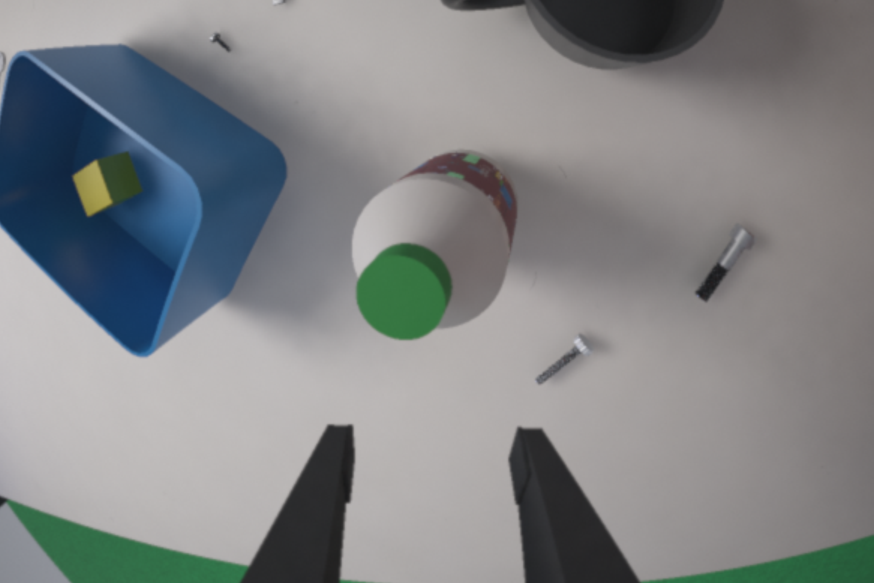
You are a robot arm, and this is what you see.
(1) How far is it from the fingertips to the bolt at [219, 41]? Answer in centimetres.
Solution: 26.9 cm
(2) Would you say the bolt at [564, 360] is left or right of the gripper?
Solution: Right
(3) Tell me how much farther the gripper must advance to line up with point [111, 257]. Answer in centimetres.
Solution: 19.1 cm
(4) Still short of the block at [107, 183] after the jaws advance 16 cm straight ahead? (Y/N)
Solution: Y
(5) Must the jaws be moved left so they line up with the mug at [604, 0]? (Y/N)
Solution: N
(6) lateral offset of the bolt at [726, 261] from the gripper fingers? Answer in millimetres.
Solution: 168 mm right
